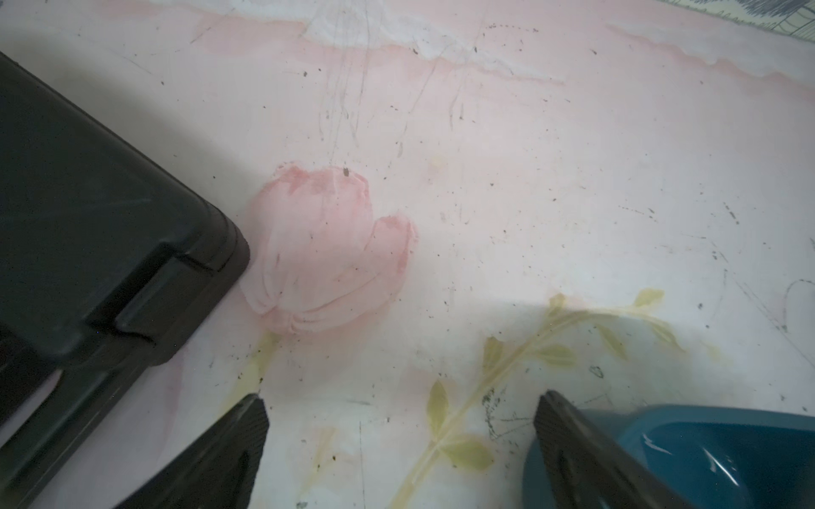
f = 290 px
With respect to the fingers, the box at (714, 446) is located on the right.
